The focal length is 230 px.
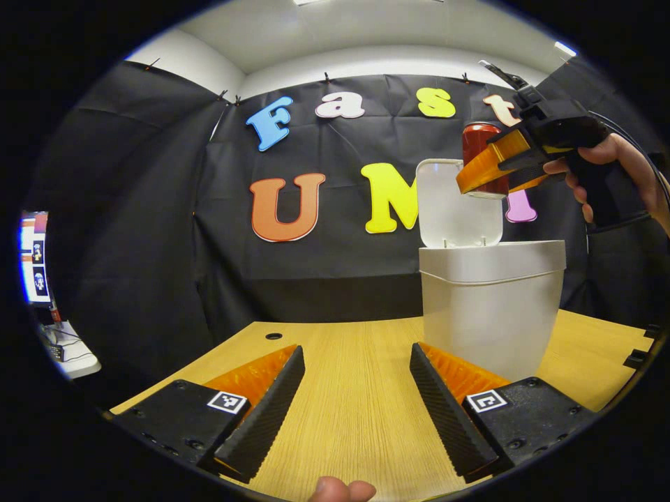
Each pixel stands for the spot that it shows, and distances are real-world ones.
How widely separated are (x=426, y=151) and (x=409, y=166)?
0.377 feet

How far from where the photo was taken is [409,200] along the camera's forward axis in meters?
0.74

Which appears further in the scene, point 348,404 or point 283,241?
point 283,241

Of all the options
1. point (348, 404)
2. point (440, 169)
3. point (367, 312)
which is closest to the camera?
point (348, 404)

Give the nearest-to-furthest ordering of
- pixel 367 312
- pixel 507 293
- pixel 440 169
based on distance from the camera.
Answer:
1. pixel 507 293
2. pixel 440 169
3. pixel 367 312

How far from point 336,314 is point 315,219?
0.39 metres

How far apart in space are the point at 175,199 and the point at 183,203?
0.04 metres

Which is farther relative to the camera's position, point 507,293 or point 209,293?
point 209,293

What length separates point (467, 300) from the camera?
0.692ft

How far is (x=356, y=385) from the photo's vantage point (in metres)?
0.35

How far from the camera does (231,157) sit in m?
0.83

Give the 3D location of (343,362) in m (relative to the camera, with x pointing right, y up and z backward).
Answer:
(0.011, -0.287, -0.446)

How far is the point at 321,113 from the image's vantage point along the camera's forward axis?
2.629ft

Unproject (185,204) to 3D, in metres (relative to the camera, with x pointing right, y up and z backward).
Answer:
(-0.616, 0.213, -0.742)

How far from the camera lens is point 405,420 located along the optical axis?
225mm

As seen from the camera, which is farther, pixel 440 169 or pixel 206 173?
pixel 206 173

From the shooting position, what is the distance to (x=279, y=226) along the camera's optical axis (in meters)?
0.81

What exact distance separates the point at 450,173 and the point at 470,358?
354 millimetres

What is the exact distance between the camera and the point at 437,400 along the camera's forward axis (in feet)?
0.25

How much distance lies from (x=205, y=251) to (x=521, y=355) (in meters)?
1.01

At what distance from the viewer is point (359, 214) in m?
0.77

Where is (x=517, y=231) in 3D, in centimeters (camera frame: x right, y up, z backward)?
(68.5, 8.8, -63.5)

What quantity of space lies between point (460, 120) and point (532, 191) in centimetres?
47.6
